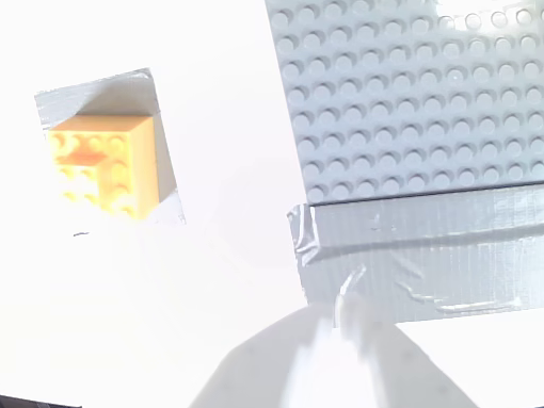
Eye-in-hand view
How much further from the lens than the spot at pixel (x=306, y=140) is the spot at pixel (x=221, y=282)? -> The spot at pixel (x=221, y=282) is farther from the camera than the spot at pixel (x=306, y=140) by 3.9 centimetres.
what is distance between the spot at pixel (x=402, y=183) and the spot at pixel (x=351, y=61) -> Measured in 3D, the distance from the spot at pixel (x=402, y=183) to the spot at pixel (x=351, y=61) is 4.3 centimetres.
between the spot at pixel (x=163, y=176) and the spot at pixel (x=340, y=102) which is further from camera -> Of the spot at pixel (x=163, y=176) and the spot at pixel (x=340, y=102), the one sitting further away is the spot at pixel (x=163, y=176).
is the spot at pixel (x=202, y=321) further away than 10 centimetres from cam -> Yes
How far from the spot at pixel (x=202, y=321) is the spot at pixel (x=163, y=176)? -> The straight-line distance between the spot at pixel (x=163, y=176) and the spot at pixel (x=202, y=321) is 6.6 centimetres.
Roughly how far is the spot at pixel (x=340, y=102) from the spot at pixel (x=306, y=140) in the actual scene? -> Going straight from the spot at pixel (x=340, y=102) to the spot at pixel (x=306, y=140) covers 1.7 centimetres.
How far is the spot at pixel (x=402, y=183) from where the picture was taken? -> The picture puts the spot at pixel (x=402, y=183) at a depth of 18.5 centimetres.
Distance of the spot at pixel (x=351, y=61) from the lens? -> In camera coordinates, the spot at pixel (x=351, y=61) has a depth of 17.2 centimetres.
